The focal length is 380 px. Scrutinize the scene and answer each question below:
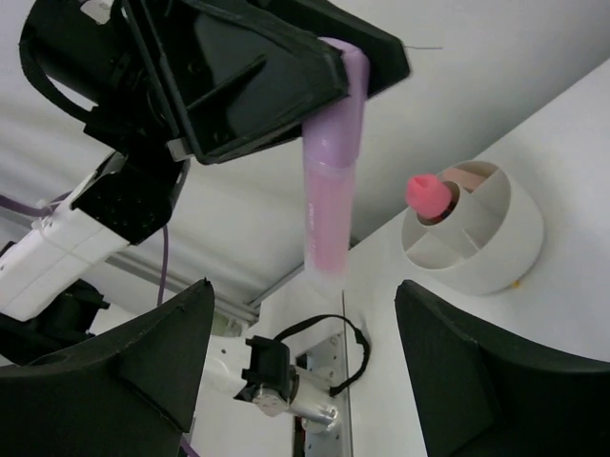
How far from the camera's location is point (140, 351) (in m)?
0.084

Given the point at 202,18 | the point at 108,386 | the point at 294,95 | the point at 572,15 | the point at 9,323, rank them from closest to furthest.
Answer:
the point at 108,386, the point at 294,95, the point at 202,18, the point at 9,323, the point at 572,15

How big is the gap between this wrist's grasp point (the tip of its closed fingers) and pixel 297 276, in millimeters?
690

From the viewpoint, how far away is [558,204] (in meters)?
0.439

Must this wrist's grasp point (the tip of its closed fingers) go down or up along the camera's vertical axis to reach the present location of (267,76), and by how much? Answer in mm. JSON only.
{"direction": "up", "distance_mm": 75}

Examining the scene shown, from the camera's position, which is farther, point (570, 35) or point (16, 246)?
point (570, 35)

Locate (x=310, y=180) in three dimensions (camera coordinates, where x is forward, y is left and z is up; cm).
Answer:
(14.8, 0.1, 2.1)

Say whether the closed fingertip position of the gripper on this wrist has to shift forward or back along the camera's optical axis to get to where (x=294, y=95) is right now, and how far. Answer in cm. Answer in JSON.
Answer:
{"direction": "back", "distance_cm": 2.7}

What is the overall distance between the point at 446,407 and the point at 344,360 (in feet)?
1.689

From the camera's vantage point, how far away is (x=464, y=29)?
0.533m

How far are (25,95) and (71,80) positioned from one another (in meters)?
0.562

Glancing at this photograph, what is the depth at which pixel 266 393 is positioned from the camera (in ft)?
1.578

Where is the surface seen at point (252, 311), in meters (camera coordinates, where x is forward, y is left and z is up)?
(0.907, 0.145, -0.190)

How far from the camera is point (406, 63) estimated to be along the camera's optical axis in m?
0.122

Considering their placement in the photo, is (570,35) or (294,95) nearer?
(294,95)

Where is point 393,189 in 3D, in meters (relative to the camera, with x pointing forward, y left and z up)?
(0.739, -0.160, 0.085)

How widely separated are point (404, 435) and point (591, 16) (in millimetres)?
615

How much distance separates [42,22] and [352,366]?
533 mm

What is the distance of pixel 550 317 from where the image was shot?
0.386m

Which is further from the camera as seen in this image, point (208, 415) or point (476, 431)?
point (208, 415)

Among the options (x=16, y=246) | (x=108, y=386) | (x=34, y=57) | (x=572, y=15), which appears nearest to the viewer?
(x=108, y=386)

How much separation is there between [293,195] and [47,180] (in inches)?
19.90

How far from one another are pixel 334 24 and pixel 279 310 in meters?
0.734

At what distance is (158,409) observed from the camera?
93mm

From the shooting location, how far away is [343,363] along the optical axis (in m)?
0.586

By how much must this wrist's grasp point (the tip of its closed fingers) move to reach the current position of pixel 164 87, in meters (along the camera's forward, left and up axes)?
(0.017, 0.063, 0.087)

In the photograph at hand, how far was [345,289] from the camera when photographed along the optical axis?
68.6 cm
